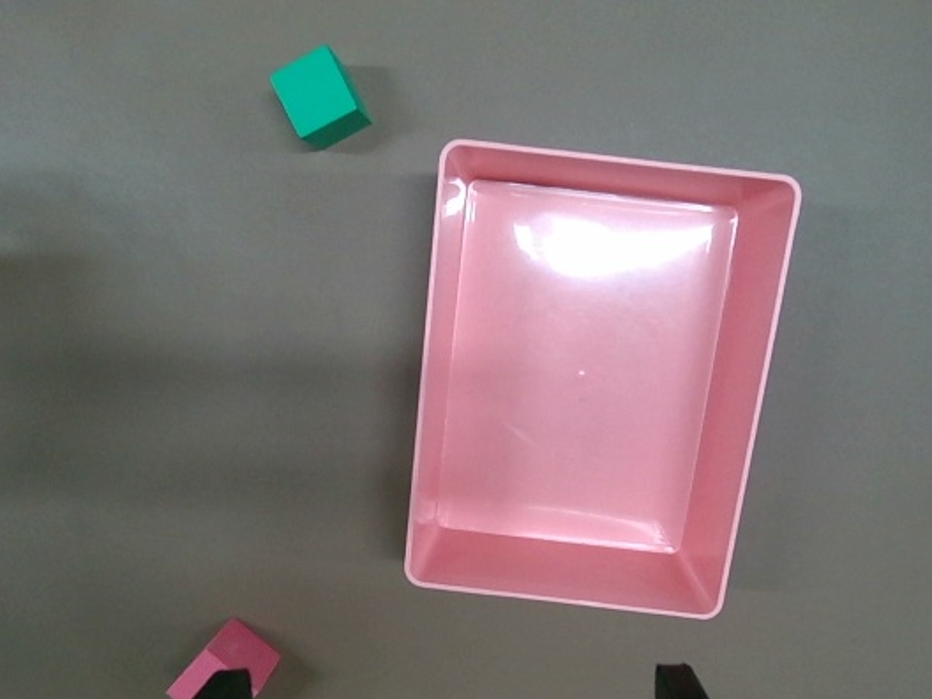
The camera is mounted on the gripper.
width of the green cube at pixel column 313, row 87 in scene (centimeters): 5.1
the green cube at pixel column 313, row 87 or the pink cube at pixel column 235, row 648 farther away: pink cube
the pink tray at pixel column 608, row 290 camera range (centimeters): 56.2
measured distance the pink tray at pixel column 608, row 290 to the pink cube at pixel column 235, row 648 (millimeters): 458
